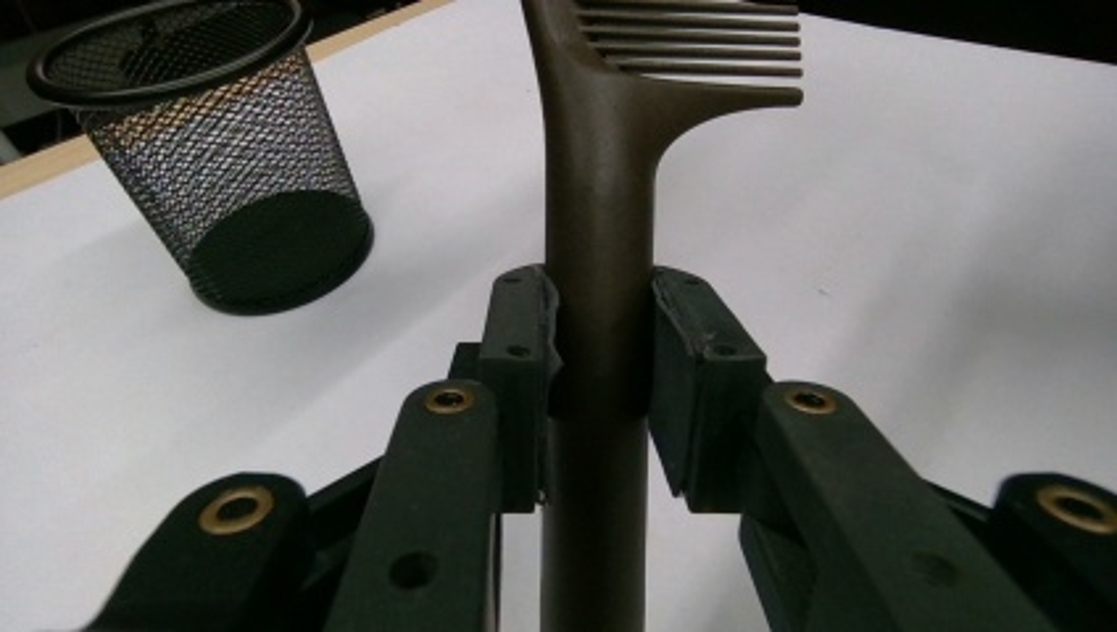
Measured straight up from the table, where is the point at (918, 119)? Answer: 0.0 cm.
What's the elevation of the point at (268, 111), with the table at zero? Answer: 7.9 cm.
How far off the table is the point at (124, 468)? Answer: 0.0 cm.
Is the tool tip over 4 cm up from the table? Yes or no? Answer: Yes.
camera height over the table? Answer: 16.7 cm.
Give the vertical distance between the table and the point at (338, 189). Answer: 3.6 cm.
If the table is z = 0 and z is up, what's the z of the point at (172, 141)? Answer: 7.9 cm.
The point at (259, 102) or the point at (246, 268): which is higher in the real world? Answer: The point at (259, 102).
